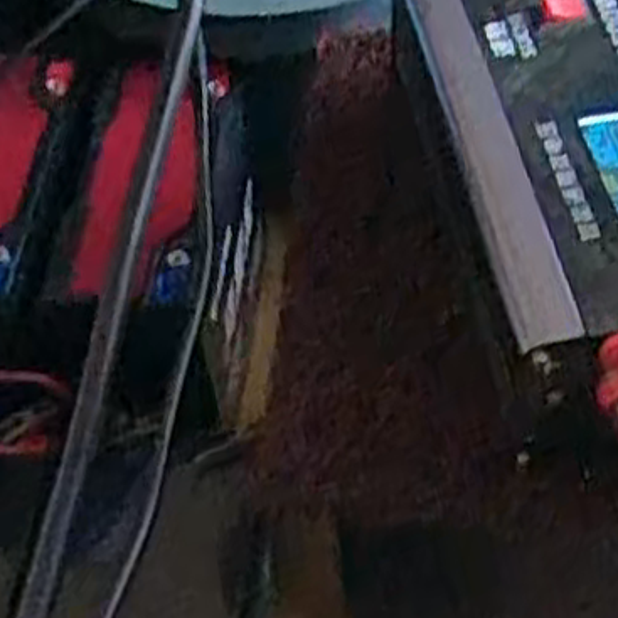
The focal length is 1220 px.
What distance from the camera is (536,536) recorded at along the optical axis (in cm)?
63.1

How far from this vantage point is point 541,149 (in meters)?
0.394

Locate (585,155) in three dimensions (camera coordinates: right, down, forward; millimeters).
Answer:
(90, -50, 393)

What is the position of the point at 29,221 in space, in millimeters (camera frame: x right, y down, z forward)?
(-144, -45, 635)

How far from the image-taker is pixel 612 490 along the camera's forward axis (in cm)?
62.1

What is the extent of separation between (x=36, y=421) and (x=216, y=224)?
14.5 cm

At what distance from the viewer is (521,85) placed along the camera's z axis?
41.4 centimetres

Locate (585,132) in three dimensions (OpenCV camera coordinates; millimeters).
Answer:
(92, -59, 400)

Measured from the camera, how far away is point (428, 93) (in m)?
0.494

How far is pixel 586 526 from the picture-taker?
2.062ft

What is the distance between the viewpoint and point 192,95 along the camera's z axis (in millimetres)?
604

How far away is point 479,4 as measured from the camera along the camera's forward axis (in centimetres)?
43.9

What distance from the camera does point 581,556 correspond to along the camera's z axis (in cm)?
63.0
